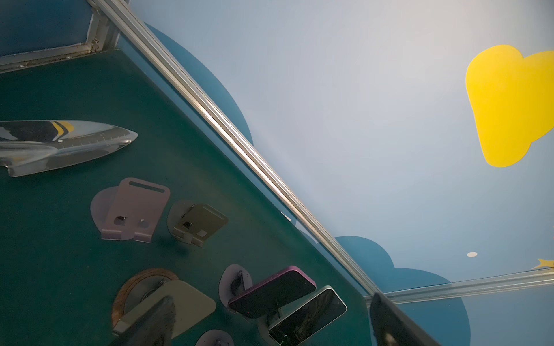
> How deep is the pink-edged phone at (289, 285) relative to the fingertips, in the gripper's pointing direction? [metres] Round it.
0.15m
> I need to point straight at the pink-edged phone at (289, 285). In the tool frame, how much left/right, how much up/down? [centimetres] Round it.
right: 3cm; down: 17cm
